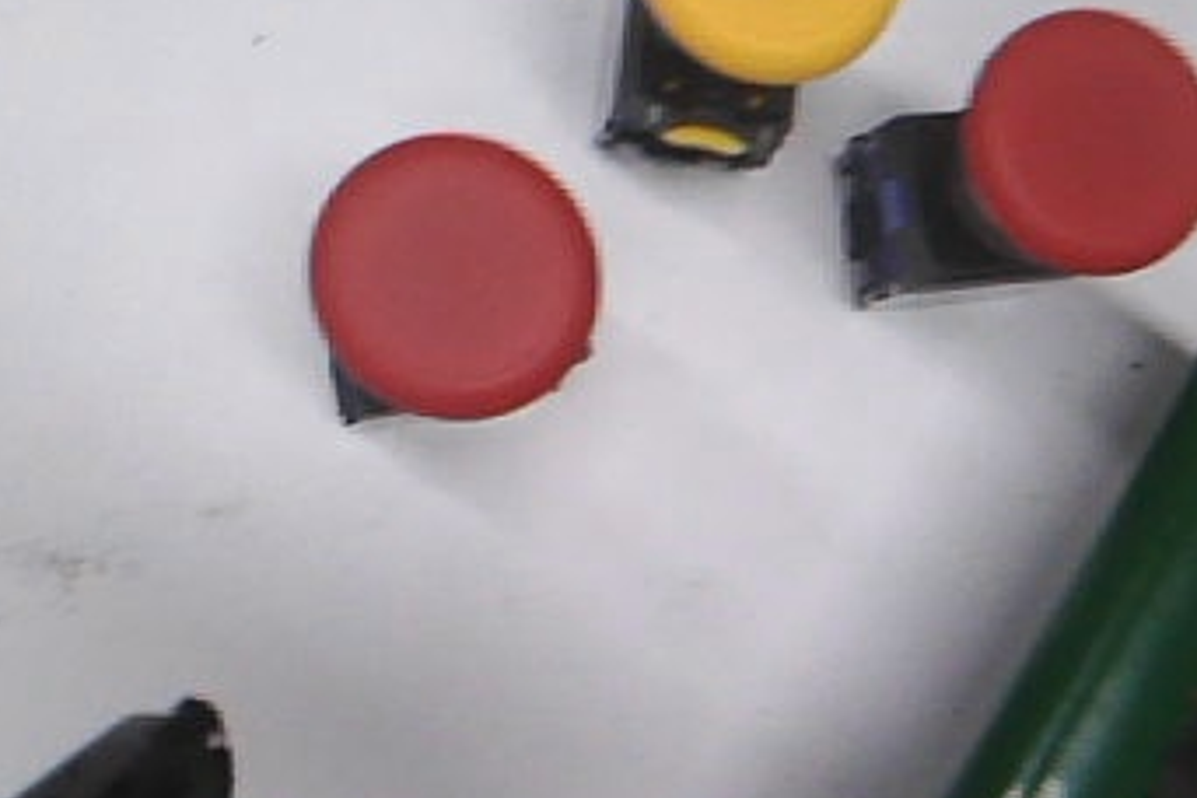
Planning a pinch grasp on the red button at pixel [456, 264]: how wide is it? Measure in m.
0.037
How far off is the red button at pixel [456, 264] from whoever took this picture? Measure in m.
0.227
